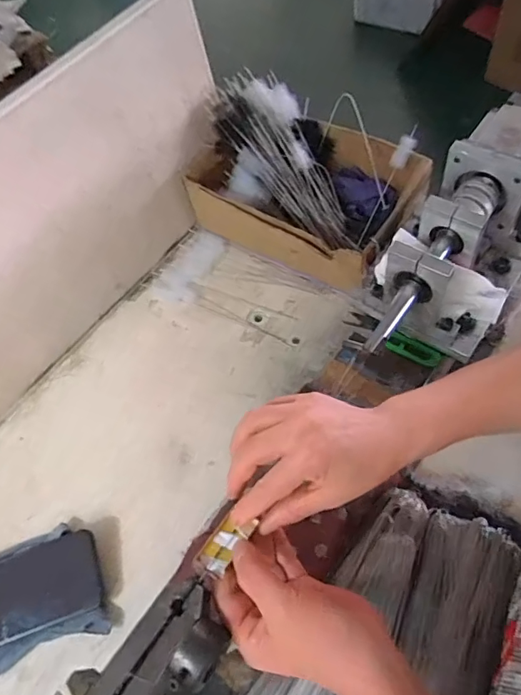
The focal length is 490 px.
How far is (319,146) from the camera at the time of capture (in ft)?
2.322

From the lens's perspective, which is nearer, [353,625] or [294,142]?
[353,625]

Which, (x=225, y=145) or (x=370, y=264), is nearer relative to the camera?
(x=370, y=264)

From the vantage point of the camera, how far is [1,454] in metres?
0.602

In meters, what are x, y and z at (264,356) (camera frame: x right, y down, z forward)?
(0.006, 0.012, 0.613)

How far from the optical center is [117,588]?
503 mm

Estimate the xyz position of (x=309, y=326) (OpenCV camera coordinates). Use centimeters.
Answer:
(6.4, -2.7, 62.8)

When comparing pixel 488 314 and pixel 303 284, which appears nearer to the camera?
pixel 488 314

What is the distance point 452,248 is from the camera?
47.5cm

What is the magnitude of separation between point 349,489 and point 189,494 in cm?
25.3

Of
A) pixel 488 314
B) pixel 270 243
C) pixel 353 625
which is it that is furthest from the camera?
pixel 270 243

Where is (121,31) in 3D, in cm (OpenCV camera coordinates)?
(-14.7, -33.6, 53.4)

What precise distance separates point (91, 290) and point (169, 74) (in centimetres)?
28.2

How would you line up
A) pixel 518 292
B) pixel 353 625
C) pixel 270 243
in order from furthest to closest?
pixel 270 243 → pixel 518 292 → pixel 353 625

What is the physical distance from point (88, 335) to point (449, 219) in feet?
1.564

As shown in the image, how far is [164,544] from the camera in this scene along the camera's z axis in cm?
51.6

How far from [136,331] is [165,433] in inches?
6.26

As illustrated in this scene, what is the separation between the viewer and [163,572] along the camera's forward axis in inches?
19.68

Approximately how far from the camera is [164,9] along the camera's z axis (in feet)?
1.800

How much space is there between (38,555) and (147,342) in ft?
0.893

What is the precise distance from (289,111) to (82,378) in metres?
0.453

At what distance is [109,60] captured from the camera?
0.540 metres

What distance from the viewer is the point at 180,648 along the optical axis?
0.320 metres
